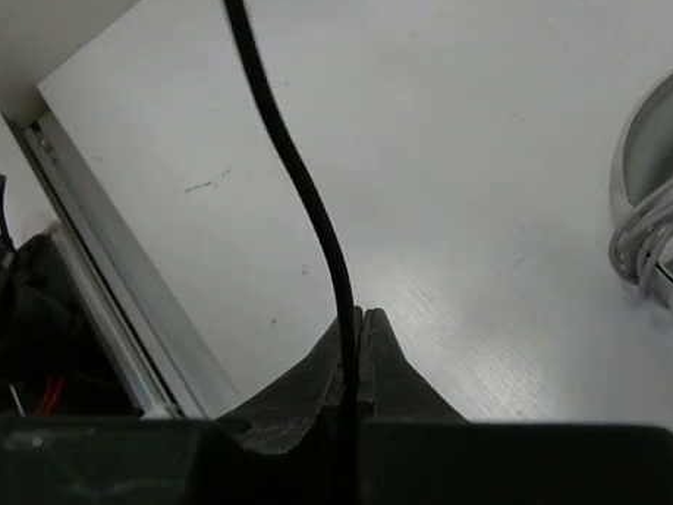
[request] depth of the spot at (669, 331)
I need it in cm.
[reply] 29.6 centimeters
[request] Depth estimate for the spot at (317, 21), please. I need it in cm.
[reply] 50.0 centimeters
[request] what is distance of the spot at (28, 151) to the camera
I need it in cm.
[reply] 57.1 centimeters
